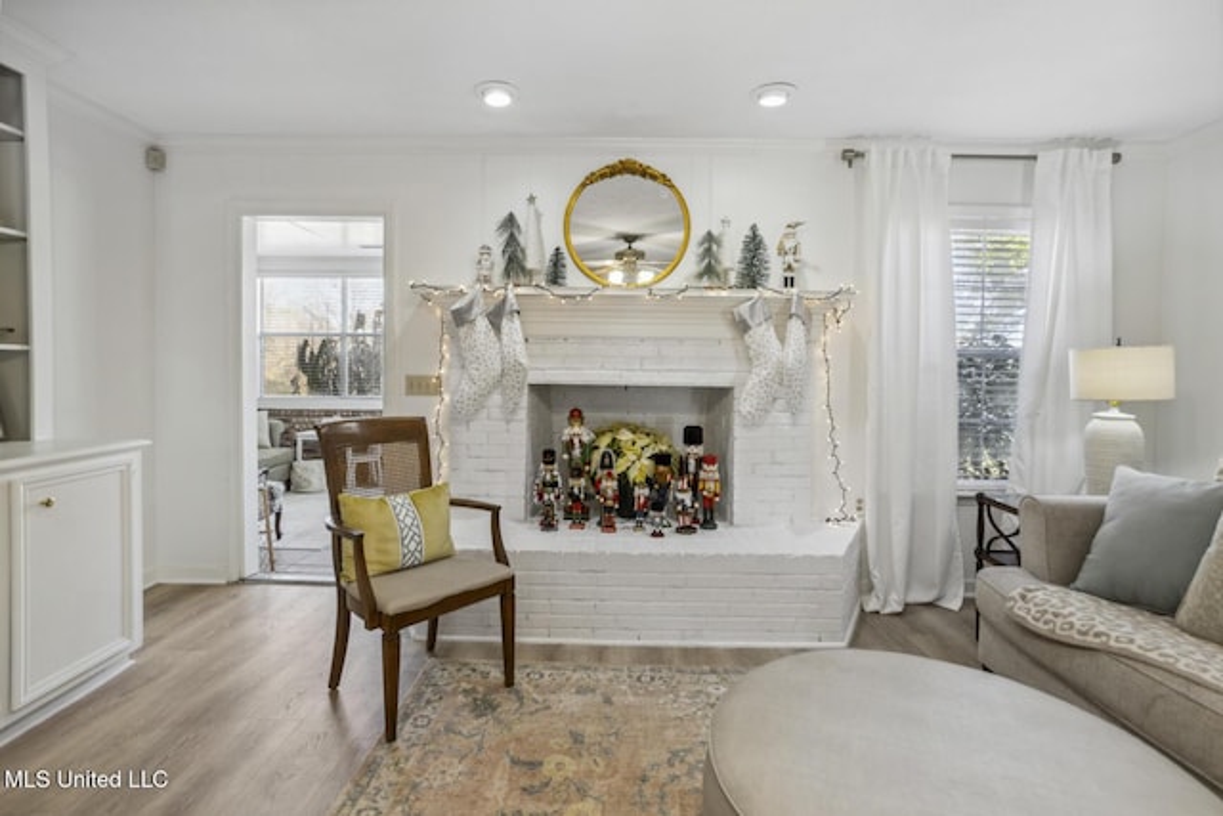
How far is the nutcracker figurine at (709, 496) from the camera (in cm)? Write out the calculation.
Edges: (709, 454), (709, 529)
True size ≈ 36.5 cm
Size in the image = 529 - 454 = 75 px
Focal length ≈ 640 px
Depth = focal length * true size / size in the image = 640 * 36.5 / 75 = 311.5 cm
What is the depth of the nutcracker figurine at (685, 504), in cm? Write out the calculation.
Edges: (684, 475), (686, 534)
True size ≈ 28.3 cm
Size in the image = sqrt((686 - 684)^2 + (534 - 475)^2) = 59 px
Depth = focal length * true size / size in the image = 640 * 28.3 / 59 = 307.0 cm
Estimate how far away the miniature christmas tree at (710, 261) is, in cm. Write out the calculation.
Edges: (712, 230), (708, 286)
True size ≈ 28.6 cm
Size in the image = sqrt((712 - 708)^2 + (286 - 230)^2) = 56 px
Depth = focal length * true size / size in the image = 640 * 28.6 / 56 = 326.9 cm
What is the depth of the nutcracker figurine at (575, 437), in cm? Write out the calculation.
Edges: (582, 409), (569, 476)
True size ≈ 34.1 cm
Size in the image = sqrt((582 - 569)^2 + (476 - 409)^2) = 68 px
Depth = focal length * true size / size in the image = 640 * 34.1 / 68 = 320.9 cm
